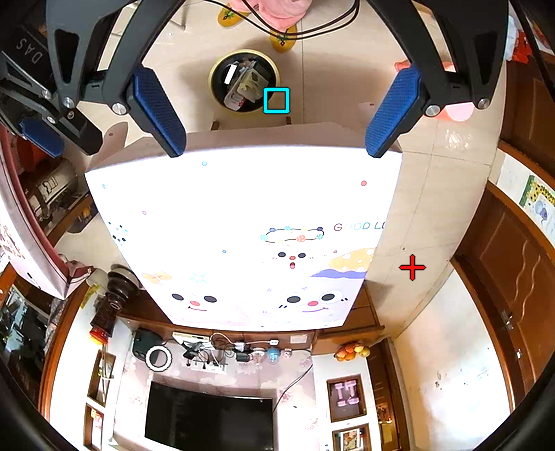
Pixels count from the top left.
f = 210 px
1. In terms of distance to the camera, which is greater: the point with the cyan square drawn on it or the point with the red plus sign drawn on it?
the point with the red plus sign drawn on it
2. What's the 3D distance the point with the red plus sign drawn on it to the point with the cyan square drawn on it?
roughly 1.65 m
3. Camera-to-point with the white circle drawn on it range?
roughly 1.44 m
